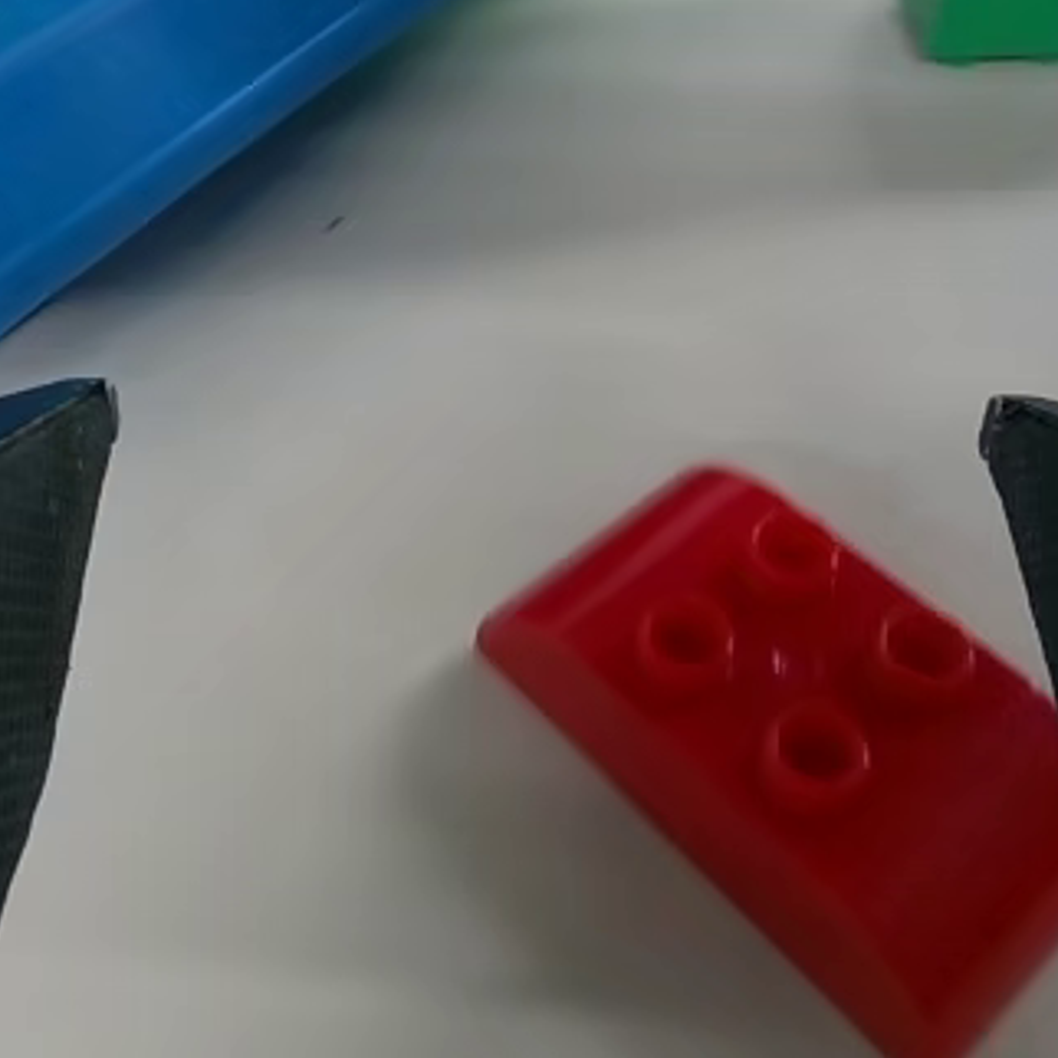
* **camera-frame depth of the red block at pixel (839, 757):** 119 mm.
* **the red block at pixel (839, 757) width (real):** 34 mm.
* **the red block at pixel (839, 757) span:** 57 mm.
